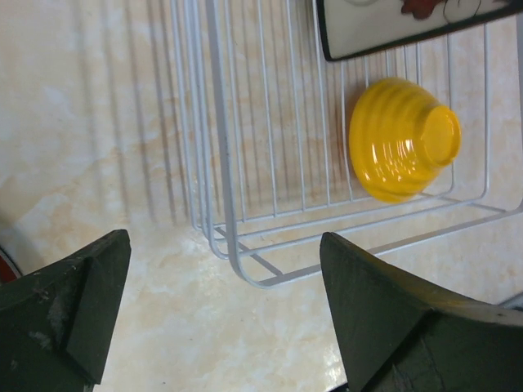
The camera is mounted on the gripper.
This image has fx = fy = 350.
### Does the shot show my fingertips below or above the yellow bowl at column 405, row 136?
below

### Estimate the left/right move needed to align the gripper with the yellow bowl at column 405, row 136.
right 16.0 cm

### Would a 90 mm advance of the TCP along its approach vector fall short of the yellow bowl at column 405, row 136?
yes

